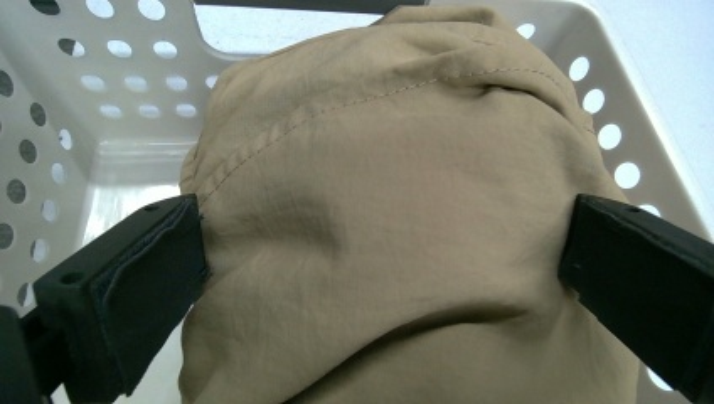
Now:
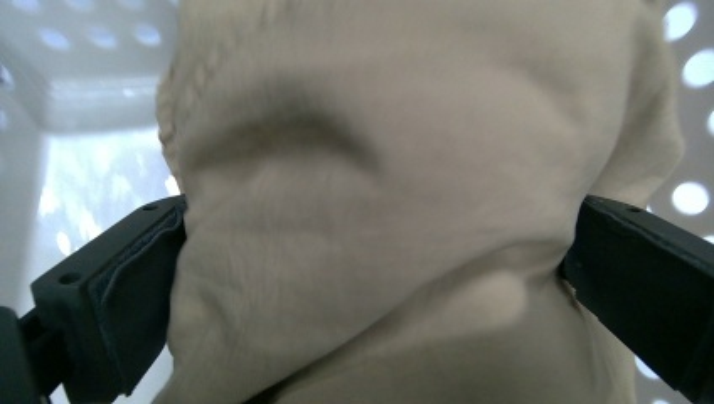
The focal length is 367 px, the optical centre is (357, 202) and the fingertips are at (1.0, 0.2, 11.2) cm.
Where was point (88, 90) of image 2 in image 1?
[131, 149]
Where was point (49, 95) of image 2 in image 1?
[98, 152]
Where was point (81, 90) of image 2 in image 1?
[125, 149]
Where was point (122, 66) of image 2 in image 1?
[161, 132]
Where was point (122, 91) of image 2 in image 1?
[158, 152]
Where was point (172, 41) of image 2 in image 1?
[203, 119]
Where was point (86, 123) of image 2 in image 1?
[125, 177]
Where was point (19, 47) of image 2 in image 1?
[78, 113]
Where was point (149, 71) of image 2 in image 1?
[181, 137]
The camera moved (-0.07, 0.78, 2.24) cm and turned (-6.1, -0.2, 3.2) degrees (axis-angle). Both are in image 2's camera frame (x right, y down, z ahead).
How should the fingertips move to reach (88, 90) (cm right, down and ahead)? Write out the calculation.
Same point in image 1: (131, 149)
Lens distortion: small
With the camera's turn undone = (131, 149) rotated by (6.1, 0.2, -3.2) degrees = (125, 122)
Disparity in x = 125 - 88 = 37 px
Pixels from centre = 125 - 357 = -232 px
Depth = (focal length · move right - pixels from centre · move ahead) / disparity = (367 · (-0.07) - (-232) · 2.24) / 37 = (-25.69 - (-519.68)) / 37 = 493.99 / 37 = 13.4 cm
Right of the camera = (x - centre x) · depth / focal length = (88 - 357) · 13.4 / 367 = -9.8 cm
Down from the camera = (y - centre y) · depth / focal length = (90 - 202) · 13.4 / 367 = -4.1 cm
Offset = (right, down, depth) - fingertips = (-9.8, -4.1, 13.4) - (1.0, 0.2, 11.2) = (-10.8, -4.3, 2.2) cm
Between the fingers? no
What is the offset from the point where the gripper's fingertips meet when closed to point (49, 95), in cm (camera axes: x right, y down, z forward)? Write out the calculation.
Same point in image 1: (98, 152)
Lens distortion: small
With the camera's turn undone = (98, 152) rotated by (6.1, 0.2, -3.2) degrees = (92, 127)
Disparity in x = 92 - 49 = 43 px
Pixels from centre = 92 - 357 = -265 px
Depth = (focal length · move right - pixels from centre · move ahead) / disparity = (367 · (-0.07) - (-265) · 2.24) / 43 = (-25.69 - (-593.6)) / 43 = 567.91 / 43 = 13.2 cm
Right of the camera = (x - centre x) · depth / focal length = (49 - 357) · 13.2 / 367 = -11.1 cm
Down from the camera = (y - centre y) · depth / focal length = (95 - 202) · 13.2 / 367 = -3.8 cm
Offset = (right, down, depth) - fingertips = (-11.1, -3.8, 13.2) - (1.0, 0.2, 11.2) = (-12.1, -4.0, 2.0) cm
Between the fingers? no
